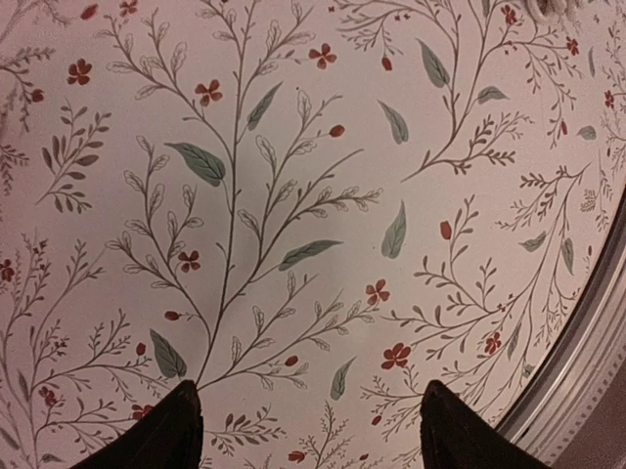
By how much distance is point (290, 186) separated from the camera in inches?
6.59

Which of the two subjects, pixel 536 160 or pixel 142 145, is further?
pixel 536 160

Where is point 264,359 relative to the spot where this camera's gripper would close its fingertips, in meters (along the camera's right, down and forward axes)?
(-0.026, 0.021, 0.085)

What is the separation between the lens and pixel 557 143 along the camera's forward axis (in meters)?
0.191

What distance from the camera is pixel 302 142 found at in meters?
0.165

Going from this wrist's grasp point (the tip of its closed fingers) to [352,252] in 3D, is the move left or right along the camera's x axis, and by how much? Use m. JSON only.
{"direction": "right", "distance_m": 0.022}

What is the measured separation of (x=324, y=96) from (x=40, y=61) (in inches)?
6.74

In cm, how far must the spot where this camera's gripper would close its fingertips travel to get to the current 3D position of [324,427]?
12.4

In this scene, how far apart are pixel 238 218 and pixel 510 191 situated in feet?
0.551

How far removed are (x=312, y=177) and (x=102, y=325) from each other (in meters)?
0.146

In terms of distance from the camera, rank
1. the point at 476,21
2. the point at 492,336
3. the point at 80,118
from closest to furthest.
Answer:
the point at 80,118, the point at 476,21, the point at 492,336

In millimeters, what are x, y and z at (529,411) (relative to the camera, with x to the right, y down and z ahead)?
(198, 165, 225)

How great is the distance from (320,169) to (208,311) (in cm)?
9.5

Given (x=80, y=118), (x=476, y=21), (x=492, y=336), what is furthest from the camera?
(x=492, y=336)

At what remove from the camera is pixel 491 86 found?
0.581ft

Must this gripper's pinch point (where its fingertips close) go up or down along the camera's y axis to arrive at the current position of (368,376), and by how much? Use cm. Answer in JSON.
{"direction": "down", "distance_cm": 3.8}

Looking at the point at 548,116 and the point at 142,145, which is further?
the point at 548,116

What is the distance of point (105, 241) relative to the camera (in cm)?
15.6

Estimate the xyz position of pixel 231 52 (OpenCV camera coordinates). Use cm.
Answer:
(-4.1, -9.2, 15.3)

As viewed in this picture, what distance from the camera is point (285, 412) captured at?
0.185 m

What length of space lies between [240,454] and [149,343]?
99mm

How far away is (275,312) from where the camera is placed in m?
0.175

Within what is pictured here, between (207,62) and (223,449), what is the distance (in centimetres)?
23.5

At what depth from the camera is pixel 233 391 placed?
178 millimetres

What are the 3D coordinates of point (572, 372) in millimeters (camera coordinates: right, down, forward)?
(249, 137, 229)

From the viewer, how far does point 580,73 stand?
0.188m
